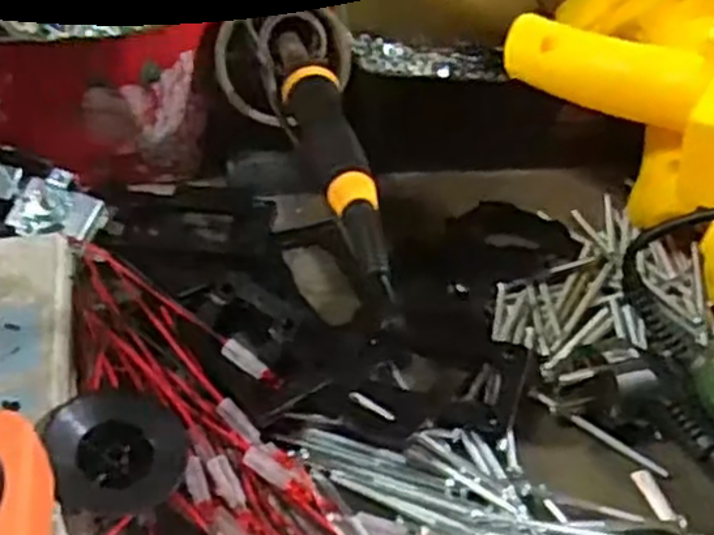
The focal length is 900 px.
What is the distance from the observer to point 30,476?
0.262 m

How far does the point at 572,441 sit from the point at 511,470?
32 mm

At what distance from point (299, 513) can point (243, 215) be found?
0.163 m

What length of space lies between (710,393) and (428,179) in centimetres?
18.8

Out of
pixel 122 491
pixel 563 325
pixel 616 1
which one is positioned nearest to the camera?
pixel 122 491

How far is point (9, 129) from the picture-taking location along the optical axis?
42.1 cm

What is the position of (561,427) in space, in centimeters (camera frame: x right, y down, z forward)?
(8.2, 6.4, 36.3)

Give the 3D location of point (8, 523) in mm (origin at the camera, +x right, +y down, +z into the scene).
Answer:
(-97, 71, 247)

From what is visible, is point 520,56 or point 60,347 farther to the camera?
point 520,56

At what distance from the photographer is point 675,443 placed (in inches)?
13.91

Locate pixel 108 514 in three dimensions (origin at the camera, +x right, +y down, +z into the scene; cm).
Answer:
(-8.7, 8.7, 31.4)

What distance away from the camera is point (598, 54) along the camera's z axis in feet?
1.298

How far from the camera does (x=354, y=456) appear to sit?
344mm

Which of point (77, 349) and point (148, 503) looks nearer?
point (148, 503)

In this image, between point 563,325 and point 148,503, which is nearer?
point 148,503

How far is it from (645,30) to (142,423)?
11.66 inches

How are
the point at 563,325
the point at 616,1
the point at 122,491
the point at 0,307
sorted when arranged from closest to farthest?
the point at 122,491 → the point at 0,307 → the point at 563,325 → the point at 616,1

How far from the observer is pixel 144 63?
1.371ft

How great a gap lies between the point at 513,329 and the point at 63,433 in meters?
0.189

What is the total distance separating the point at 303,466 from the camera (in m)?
0.336

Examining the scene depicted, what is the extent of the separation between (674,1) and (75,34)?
10.83 inches

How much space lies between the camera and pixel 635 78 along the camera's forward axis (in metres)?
0.385

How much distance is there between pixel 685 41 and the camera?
1.369 ft
